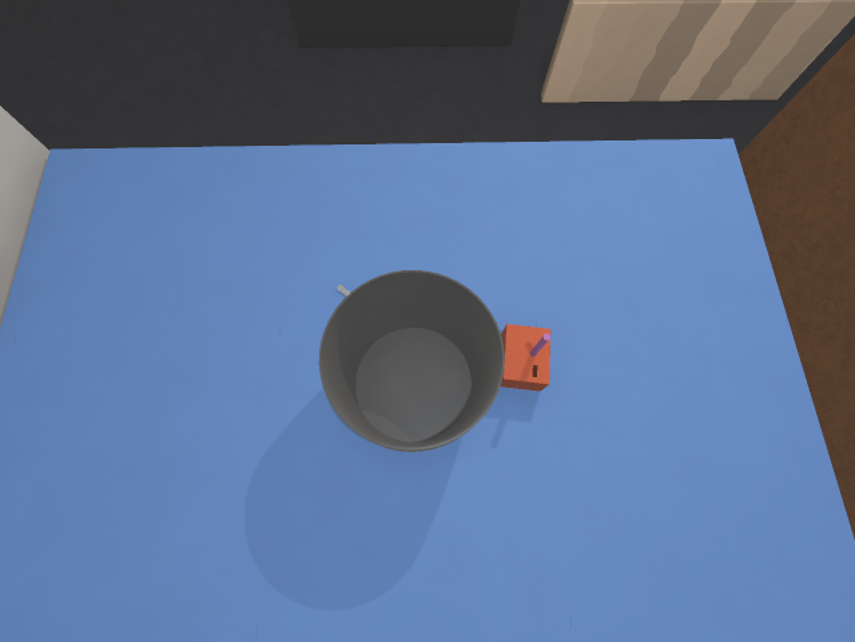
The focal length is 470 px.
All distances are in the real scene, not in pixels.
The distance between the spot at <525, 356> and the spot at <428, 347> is 115 mm.
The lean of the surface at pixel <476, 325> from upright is 5 degrees.
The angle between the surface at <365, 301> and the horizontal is 87 degrees.
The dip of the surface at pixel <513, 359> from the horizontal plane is 0 degrees.
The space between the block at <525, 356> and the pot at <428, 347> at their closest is 21 mm.
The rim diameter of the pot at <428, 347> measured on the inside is 165 mm.
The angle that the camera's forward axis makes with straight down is 19 degrees.
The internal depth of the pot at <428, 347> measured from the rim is 125 mm.
